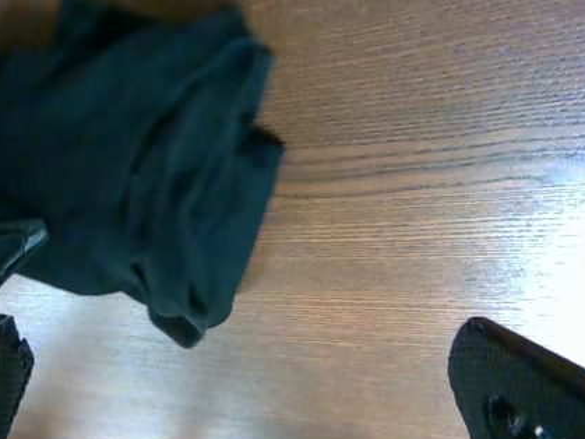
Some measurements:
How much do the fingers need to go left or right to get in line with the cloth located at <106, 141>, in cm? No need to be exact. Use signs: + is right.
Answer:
-7
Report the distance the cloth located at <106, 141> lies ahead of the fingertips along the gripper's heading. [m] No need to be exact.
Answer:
0.17
